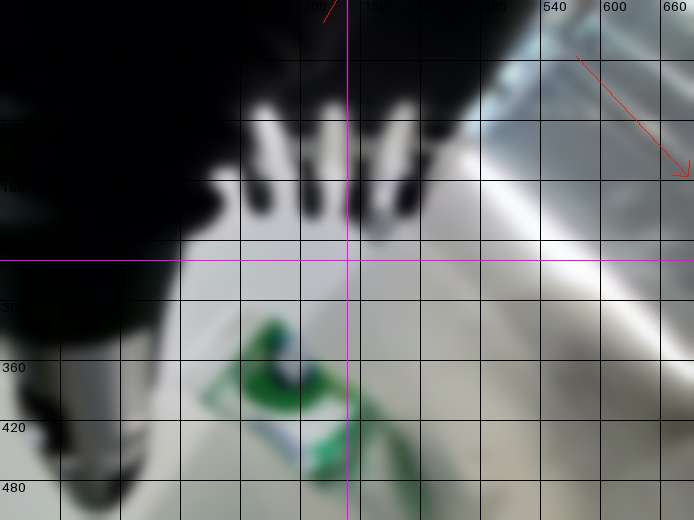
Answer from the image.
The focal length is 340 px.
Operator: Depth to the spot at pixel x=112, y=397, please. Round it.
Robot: Approximately 7 centimetres.
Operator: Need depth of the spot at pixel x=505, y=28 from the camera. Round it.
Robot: The spot at pixel x=505, y=28 sits about 7 centimetres away.
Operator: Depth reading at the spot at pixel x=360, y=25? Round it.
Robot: About 6 centimetres.
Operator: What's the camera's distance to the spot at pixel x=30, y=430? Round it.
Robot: About 7 centimetres from the camera.
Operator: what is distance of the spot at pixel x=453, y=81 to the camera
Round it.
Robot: It's 8 centimetres away.
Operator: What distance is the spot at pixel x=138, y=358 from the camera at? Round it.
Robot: Looks like 7 centimetres.
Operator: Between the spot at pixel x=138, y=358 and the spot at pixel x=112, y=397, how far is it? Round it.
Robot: ~1 centimetre
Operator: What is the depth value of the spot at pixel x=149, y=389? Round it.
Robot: 7 centimetres, roughly.
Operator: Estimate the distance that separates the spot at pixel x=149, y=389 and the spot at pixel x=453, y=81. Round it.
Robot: approx 10 centimetres
